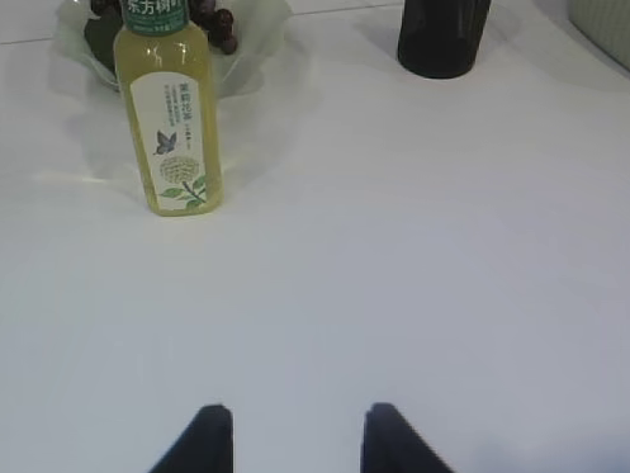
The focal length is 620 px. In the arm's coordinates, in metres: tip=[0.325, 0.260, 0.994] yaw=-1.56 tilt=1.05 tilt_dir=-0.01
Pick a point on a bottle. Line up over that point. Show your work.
Bottle: pixel (173, 121)
Spot straight below the gripper: below the image
Error right in the image ~ -0.075 m
Error up in the image ~ 0.299 m
Image right, in the arm's axes = (cos(yaw), sin(yaw)) = (cos(-1.56), sin(-1.56)) = (0.011, -1.000)
Image up, in the arm's axes = (-sin(yaw), cos(yaw)) = (1.000, 0.011)
Move = error right * image right + error up * image up = -0.075 * (0.011, -1.000) + 0.299 * (1.000, 0.011) = (0.298, 0.078) m
Target = tip + move = (0.325, 0.260) + (0.298, 0.078) = (0.623, 0.338) m
Distance to move = sqrt(0.298**2 + 0.078**2) = 0.308 m
Lined up already (within 0.02 m)? 0.308 >= 0.02, so no
